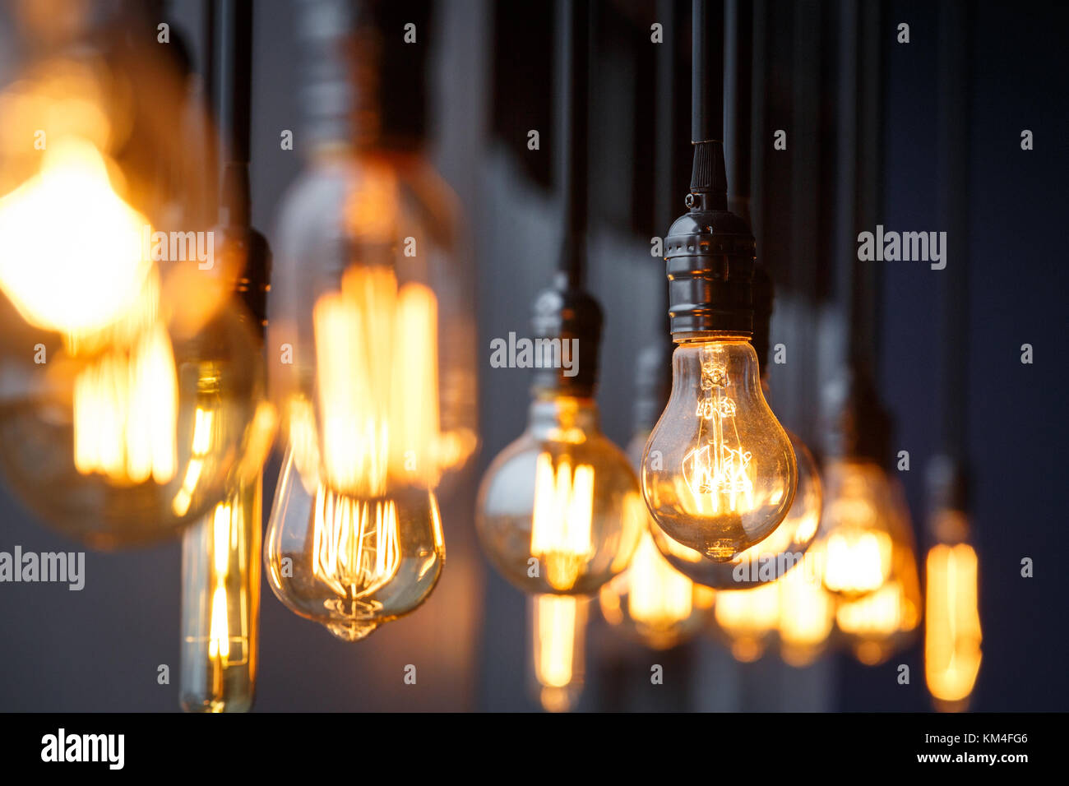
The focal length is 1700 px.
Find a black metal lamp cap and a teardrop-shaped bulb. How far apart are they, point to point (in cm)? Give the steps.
Black metal lamp cap: at (710, 256), depth ≈ 65.7 cm
Teardrop-shaped bulb: at (719, 454), depth ≈ 65.3 cm
Difference across the image ≈ 7.6 cm
Depth difference = 65.7 - 65.3 = 0.4 cm
Straight-line distance = √(difference across the image² + depth difference²) = √(7.6² + 0.4²) = 7.6 cm
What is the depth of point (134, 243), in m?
0.550
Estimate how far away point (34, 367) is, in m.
0.531
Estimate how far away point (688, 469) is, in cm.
65.1
